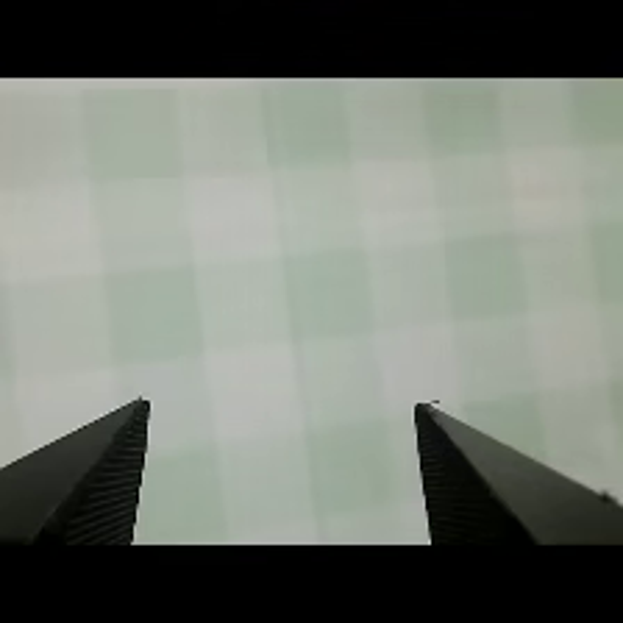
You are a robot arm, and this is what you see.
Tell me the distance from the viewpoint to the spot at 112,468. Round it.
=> 10 cm
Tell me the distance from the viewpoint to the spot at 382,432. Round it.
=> 30 cm
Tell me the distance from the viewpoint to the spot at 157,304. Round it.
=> 28 cm
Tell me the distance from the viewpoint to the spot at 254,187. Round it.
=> 29 cm
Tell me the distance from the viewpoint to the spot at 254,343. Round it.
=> 29 cm
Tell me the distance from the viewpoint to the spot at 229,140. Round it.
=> 29 cm
